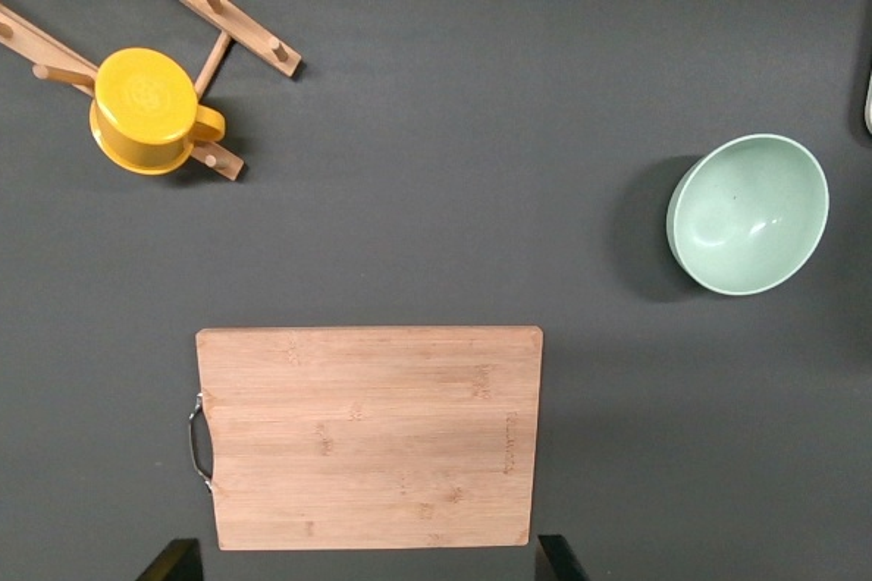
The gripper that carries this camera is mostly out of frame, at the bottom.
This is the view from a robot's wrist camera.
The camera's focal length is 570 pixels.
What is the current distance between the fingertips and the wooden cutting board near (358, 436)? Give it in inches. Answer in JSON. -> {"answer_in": 16.1}
